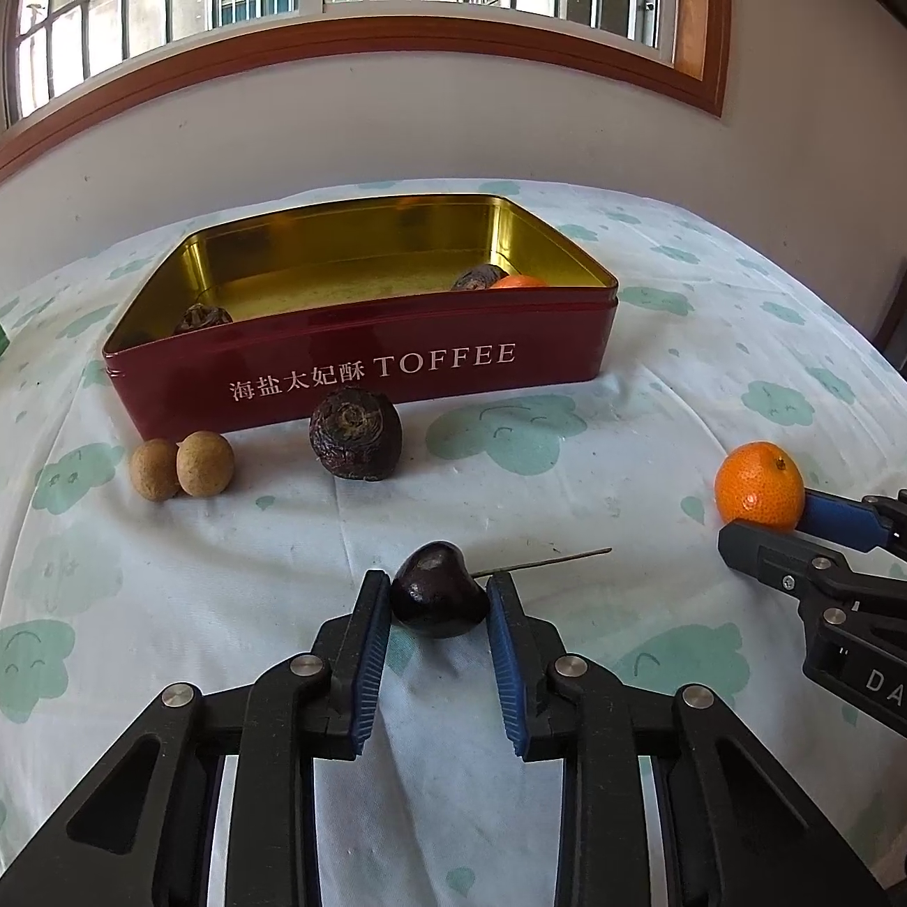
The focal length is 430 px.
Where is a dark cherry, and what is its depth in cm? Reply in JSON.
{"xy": [437, 592], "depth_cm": 10.8}
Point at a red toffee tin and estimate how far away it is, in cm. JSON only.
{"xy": [363, 369], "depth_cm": 16.9}
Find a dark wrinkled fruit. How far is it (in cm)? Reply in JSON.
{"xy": [354, 433], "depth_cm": 14.9}
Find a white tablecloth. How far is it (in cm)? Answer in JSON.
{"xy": [573, 488], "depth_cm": 15.8}
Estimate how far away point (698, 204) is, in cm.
66.3
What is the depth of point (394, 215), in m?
0.275
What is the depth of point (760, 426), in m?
0.186
